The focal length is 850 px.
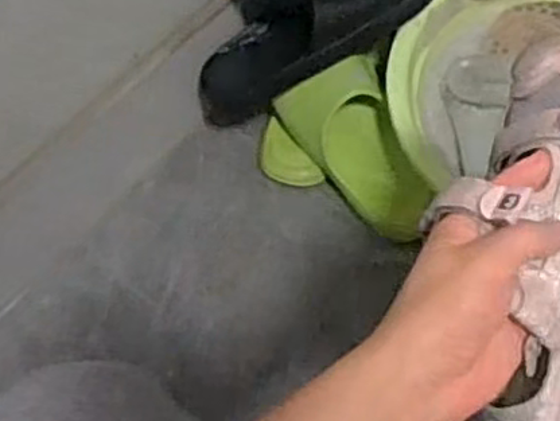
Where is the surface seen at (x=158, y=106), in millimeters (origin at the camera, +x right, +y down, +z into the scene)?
(-126, -108, 885)

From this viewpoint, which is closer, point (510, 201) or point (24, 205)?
point (510, 201)

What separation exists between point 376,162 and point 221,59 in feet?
0.67

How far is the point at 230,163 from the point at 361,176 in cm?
16.1

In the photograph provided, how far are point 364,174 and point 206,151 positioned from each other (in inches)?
7.65

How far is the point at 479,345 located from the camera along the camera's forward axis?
1.222 feet

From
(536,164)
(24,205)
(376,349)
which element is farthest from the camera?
(24,205)

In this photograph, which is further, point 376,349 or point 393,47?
point 393,47

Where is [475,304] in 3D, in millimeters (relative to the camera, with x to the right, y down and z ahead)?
(86, 42, 372)

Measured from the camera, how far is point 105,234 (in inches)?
36.61

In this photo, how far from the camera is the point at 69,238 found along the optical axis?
912mm

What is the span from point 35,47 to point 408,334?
493mm

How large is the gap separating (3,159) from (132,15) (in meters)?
0.18

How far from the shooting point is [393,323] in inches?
15.00

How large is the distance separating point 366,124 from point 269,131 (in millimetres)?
115

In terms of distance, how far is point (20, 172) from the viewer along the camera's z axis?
0.82m

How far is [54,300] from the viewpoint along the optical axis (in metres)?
0.92

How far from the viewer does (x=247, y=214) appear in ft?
3.06

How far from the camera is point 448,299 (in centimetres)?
37.3

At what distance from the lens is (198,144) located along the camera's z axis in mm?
980

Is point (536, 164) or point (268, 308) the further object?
point (268, 308)

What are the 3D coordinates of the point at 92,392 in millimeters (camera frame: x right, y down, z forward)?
(-92, 89, 428)

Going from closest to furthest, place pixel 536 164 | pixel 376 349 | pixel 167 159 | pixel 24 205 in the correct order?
pixel 376 349, pixel 536 164, pixel 24 205, pixel 167 159
